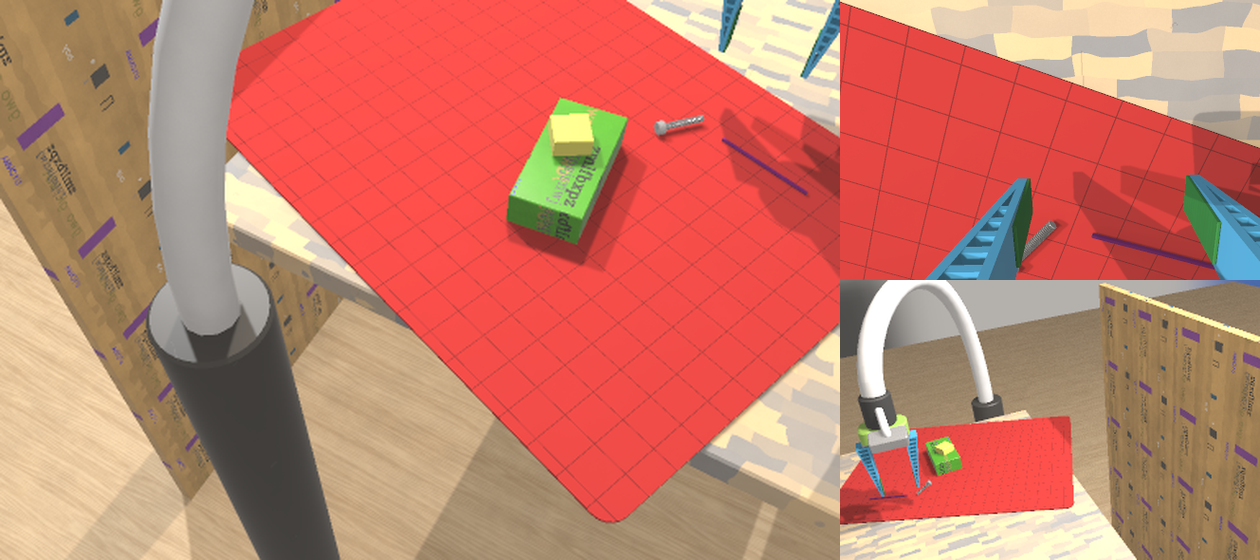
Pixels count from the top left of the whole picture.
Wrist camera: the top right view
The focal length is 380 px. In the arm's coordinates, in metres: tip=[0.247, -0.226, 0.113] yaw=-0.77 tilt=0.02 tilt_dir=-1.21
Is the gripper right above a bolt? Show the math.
Bolt: pixel (1038, 238)
Spot straight below the gripper: (1099, 151)
Error right in the picture ≈ -0.035 m
Error up in the picture ≈ -0.048 m
Picture right, in the arm's axes = (cos(yaw), sin(yaw)) = (cos(-0.77), sin(-0.77)) = (0.718, -0.696)
Picture up, in the arm's axes = (-sin(yaw), cos(yaw)) = (0.696, 0.718)
Move = error right × picture right + error up × picture up = -0.035 × (0.718, -0.696) + (-0.048) × (0.696, 0.718) = (-0.059, -0.010) m
Target = tip + move = (0.247, -0.226) + (-0.059, -0.010) = (0.188, -0.236) m
Length of the move = √((-0.059)² + (-0.010)²) = 0.060 m
Lined up (within 0.02 m)? 0.060 ≥ 0.02, so no
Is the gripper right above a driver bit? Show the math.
Driver bit: pixel (1152, 250)
Spot straight below the gripper: (1099, 151)
Error right in the picture ≈ 0.030 m
Error up in the picture ≈ -0.063 m
Picture right, in the arm's axes = (cos(yaw), sin(yaw)) = (cos(-0.77), sin(-0.77)) = (0.718, -0.696)
Picture up, in the arm's axes = (-sin(yaw), cos(yaw)) = (0.696, 0.718)
Move = error right × picture right + error up × picture up = 0.030 × (0.718, -0.696) + (-0.063) × (0.696, 0.718) = (-0.022, -0.066) m
Target = tip + move = (0.247, -0.226) + (-0.022, -0.066) = (0.225, -0.292) m
Length of the move = √((-0.022)² + (-0.066)²) = 0.070 m
Lined up (within 0.02 m)? 0.070 ≥ 0.02, so no
